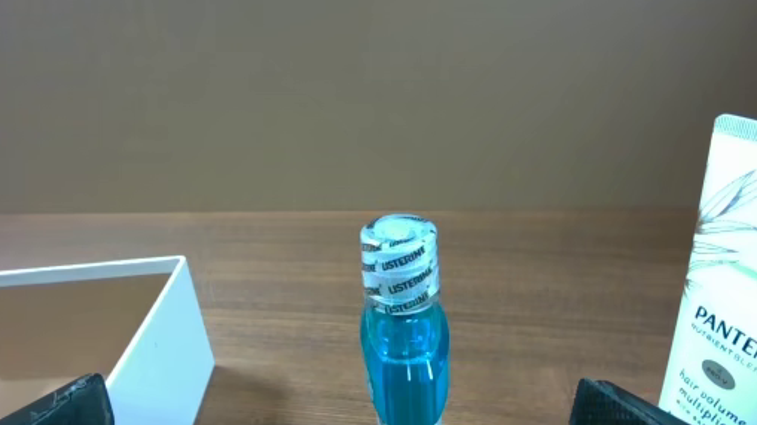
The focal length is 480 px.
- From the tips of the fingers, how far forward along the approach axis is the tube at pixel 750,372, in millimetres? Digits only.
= 57
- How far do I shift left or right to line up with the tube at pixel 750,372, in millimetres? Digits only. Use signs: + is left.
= -136
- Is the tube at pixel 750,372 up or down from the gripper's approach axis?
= down
